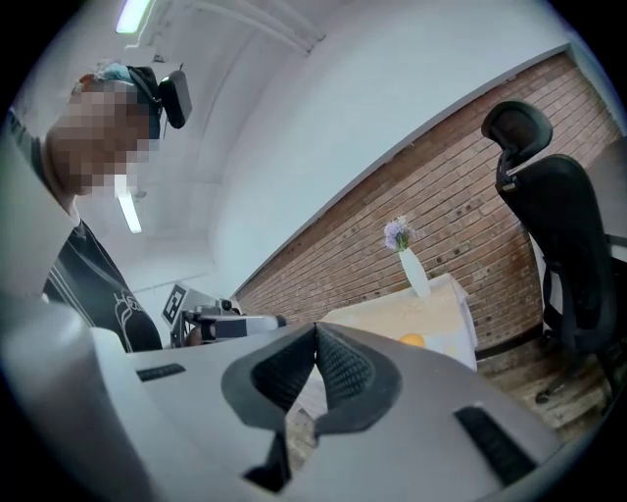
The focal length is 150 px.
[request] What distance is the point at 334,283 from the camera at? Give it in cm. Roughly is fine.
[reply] about 121 centimetres
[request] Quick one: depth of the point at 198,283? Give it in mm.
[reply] about 2720 millimetres
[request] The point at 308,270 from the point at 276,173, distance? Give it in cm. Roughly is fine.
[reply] about 95 centimetres
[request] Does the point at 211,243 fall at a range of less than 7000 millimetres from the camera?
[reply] yes
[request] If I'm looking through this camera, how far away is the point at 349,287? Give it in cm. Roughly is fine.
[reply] about 113 centimetres
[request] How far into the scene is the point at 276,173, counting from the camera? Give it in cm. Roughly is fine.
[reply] about 123 centimetres
